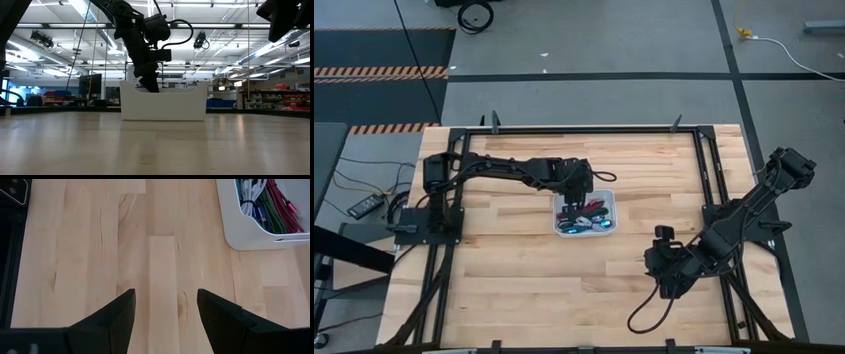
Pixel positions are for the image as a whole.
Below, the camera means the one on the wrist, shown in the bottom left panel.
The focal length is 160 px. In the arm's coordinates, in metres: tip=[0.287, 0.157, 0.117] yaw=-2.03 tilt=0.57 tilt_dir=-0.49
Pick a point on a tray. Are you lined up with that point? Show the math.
Tray: at (242, 234)
Going straight down, the gripper lands at: (159, 298)
Error right in the picture ≈ 0.114 m
Error up in the picture ≈ 0.087 m
Picture right, in the arm's axes = (cos(yaw), sin(yaw)) = (cos(-2.03), sin(-2.03)) = (-0.443, -0.896)
Picture up, in the arm's axes = (-sin(yaw), cos(yaw)) = (0.896, -0.443)
Move = error right × picture right + error up × picture up = 0.114 × (-0.443, -0.896) + 0.087 × (0.896, -0.443) = (0.027, -0.141) m
New position = tip + move = (0.287, 0.157) + (0.027, -0.141) = (0.314, 0.016) m
Distance to move = √(0.027² + (-0.141)²) = 0.144 m
Lined up (within 0.02 m)? 0.144 ≥ 0.02, so no
